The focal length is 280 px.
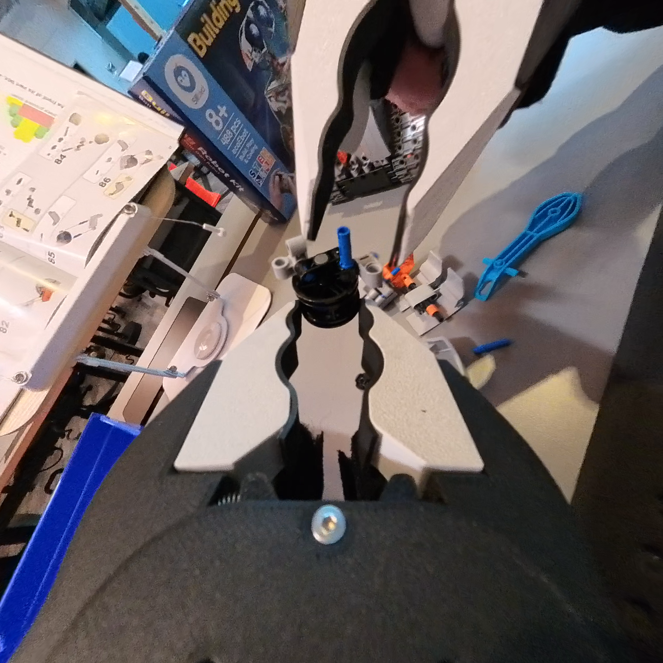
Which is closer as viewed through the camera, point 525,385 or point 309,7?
point 309,7

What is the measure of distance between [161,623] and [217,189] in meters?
4.011

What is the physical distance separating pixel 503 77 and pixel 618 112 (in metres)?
0.236

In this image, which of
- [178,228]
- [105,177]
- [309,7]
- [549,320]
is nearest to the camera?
[309,7]

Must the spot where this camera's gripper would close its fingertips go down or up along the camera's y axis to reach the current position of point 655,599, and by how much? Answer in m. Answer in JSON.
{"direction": "down", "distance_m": 0.124}

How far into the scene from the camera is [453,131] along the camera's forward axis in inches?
3.58

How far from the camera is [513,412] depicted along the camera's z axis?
0.180 m

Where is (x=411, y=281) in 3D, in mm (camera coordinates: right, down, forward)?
(73, -45, 253)

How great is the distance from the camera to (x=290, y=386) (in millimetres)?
83

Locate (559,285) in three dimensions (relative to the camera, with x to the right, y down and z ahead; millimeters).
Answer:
(159, -32, 193)

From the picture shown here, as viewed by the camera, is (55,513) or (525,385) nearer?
(525,385)

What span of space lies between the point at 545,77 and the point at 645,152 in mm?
171

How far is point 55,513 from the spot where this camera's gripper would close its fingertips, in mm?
392

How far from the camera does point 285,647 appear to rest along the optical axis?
0.122 ft

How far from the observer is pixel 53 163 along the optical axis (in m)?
0.294

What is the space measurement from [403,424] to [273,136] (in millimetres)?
453

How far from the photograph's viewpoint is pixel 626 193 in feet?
0.628

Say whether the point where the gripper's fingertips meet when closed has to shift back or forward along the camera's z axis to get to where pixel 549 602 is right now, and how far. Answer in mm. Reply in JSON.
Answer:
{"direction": "back", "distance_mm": 111}

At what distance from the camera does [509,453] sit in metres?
0.065

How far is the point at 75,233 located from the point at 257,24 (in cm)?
33.3

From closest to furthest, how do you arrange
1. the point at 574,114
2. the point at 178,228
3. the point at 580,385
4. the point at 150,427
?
the point at 150,427, the point at 580,385, the point at 574,114, the point at 178,228

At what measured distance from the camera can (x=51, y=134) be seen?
11.78 inches

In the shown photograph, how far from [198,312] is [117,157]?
259 mm

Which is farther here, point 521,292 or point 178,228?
point 178,228

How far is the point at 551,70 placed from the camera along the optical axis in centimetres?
10.2

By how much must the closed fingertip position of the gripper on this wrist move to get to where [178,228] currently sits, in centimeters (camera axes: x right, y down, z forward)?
(-75.4, -49.0, 121.8)

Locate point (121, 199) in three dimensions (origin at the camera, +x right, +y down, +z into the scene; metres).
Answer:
(-0.216, -0.136, 0.287)
